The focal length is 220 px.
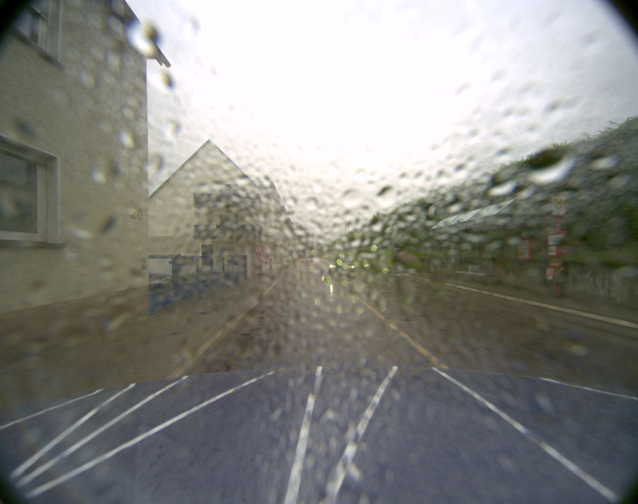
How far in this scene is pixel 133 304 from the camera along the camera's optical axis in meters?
5.06

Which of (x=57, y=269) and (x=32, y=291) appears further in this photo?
(x=57, y=269)

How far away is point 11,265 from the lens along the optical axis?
2.99m

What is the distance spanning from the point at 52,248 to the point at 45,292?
2.24 ft

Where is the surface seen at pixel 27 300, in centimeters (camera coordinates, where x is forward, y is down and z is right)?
(316, 65, -412)

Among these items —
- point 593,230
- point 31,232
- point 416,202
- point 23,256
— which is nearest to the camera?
point 23,256

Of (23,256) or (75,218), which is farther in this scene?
(75,218)

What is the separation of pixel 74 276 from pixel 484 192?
15.4m

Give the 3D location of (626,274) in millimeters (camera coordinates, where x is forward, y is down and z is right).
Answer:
(5239, 471, 7153)

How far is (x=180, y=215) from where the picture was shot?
2129cm

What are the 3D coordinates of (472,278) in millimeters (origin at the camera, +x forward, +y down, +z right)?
(10826, 1177, 7347)

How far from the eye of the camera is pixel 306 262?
18.6m

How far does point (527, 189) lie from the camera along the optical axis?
9377mm

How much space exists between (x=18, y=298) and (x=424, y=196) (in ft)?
64.2

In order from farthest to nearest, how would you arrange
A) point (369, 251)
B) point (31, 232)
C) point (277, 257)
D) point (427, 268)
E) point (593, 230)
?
point (369, 251), point (277, 257), point (427, 268), point (593, 230), point (31, 232)

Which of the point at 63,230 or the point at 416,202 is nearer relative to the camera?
the point at 63,230

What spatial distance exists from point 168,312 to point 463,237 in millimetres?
12762

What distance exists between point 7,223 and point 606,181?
14216 mm

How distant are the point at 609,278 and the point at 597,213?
11.4 feet

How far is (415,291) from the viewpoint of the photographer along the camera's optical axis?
9784mm

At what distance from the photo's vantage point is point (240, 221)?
2154cm

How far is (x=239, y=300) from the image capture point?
27.8 ft

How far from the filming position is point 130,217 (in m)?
5.03
